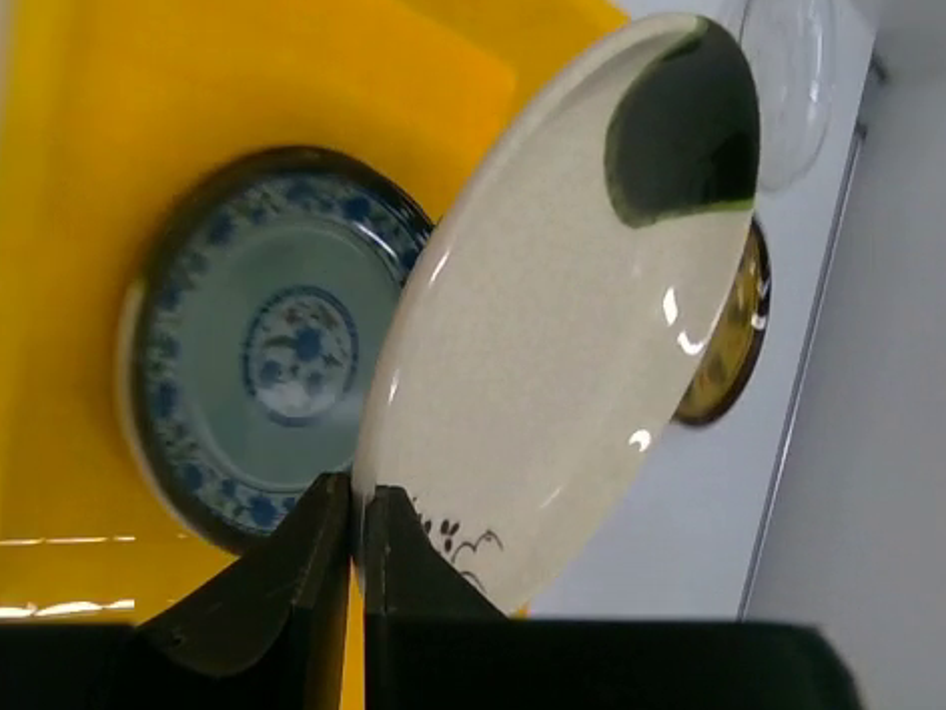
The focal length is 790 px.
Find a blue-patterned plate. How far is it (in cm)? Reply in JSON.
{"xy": [259, 309], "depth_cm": 28.4}
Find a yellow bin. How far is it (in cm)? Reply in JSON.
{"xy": [183, 45], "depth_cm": 26.4}
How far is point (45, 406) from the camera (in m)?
0.257
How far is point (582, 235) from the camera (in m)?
0.182
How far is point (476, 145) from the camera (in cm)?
36.3
